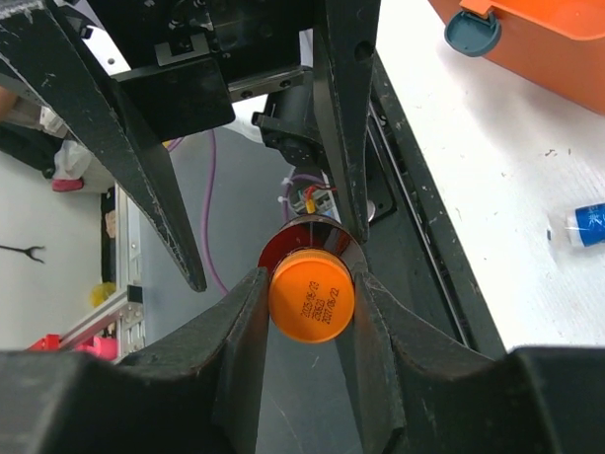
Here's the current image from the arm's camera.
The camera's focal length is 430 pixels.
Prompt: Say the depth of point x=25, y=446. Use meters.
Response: 0.031 meters, roughly.

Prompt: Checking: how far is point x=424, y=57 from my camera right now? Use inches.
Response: It's roughly 19.8 inches from the lens.

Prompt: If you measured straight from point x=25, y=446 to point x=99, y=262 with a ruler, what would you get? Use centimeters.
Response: approx 290.1 centimeters

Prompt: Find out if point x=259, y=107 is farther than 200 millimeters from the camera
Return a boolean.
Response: True

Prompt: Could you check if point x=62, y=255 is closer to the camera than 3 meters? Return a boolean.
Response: True

